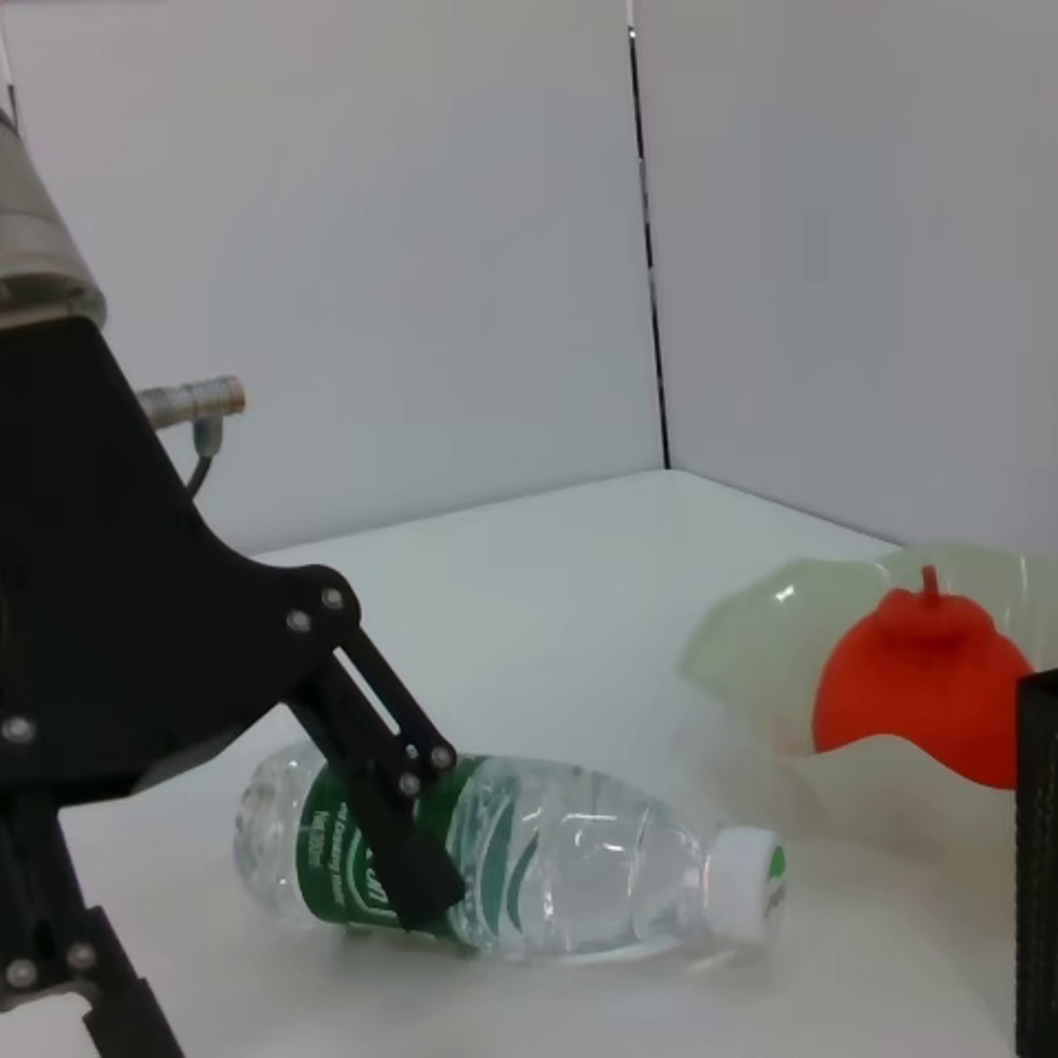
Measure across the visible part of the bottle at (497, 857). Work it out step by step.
Physical size ≈ 18.1 cm
Opposite edges: (232, 833), (783, 883)
Apparent size = √((783 − 232)² + (883 − 833)²) = 553 px
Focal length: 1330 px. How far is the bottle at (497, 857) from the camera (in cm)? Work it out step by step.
Depth = focal length × physical size / apparent size = 1330 × 18.1 / 553 = 43.5 cm
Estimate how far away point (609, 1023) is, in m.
0.39
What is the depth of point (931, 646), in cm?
48.4
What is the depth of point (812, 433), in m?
0.84
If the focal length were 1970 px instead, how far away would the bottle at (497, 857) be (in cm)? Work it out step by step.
Depth = focal length × physical size / apparent size = 1970 × 18.1 / 553 = 64.5 cm
